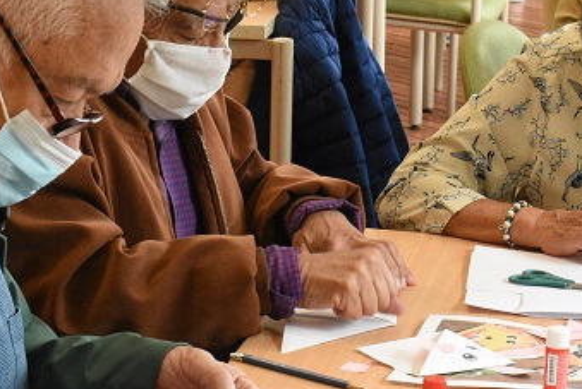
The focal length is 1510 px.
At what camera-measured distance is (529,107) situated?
254 centimetres

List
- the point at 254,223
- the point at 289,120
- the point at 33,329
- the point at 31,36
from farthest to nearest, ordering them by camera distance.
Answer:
the point at 289,120 > the point at 254,223 > the point at 33,329 > the point at 31,36

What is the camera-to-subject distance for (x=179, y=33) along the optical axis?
2224 millimetres

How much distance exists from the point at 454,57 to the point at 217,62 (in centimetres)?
386

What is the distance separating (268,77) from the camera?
3.44m

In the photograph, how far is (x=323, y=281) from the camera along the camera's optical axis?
6.84ft

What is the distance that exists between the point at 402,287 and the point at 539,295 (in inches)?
7.9

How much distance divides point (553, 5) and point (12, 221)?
8.28 ft

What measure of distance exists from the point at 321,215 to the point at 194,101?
32cm

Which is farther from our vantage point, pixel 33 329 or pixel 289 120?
pixel 289 120

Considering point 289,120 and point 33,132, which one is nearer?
point 33,132

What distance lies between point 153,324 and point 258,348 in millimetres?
167

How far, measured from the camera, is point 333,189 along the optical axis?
2498 millimetres

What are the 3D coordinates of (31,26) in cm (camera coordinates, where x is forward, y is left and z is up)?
(143, 24, 16)

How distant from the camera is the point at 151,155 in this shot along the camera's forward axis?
226 cm

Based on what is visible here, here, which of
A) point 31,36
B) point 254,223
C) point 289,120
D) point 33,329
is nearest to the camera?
point 31,36

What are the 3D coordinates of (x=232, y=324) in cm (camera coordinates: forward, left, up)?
(206, 8, -18)

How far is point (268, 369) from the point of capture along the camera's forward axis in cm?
192

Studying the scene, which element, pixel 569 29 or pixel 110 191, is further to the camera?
pixel 569 29

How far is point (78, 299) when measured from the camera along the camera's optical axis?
6.80 ft

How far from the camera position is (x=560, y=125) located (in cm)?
251

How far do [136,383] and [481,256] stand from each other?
79cm

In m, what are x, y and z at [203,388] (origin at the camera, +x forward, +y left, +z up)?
(1.69, 0.10, -0.22)
